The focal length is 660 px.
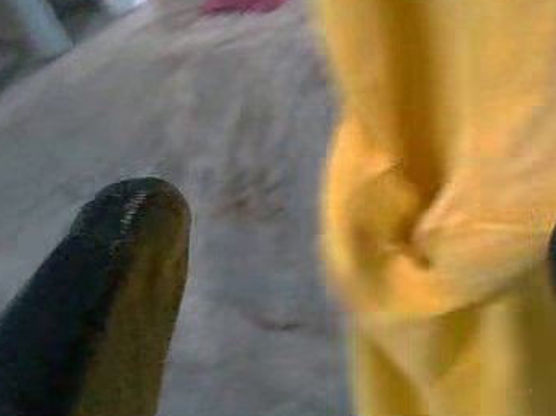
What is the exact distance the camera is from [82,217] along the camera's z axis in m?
0.085

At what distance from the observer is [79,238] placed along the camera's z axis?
79 mm

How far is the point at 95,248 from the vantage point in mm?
77

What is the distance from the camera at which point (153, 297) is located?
0.082m

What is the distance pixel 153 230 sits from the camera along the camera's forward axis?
3.32 inches

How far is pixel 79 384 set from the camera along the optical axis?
0.205 feet

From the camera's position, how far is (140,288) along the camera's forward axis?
77 millimetres
